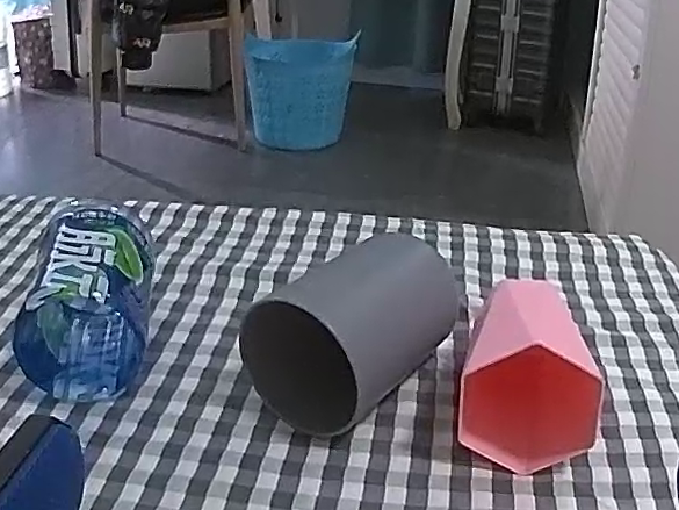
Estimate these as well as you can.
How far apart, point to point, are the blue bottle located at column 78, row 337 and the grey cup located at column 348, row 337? 0.130 meters
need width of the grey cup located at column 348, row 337 0.067 meters
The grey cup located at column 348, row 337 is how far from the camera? 0.301 meters
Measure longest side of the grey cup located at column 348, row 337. 0.114 meters
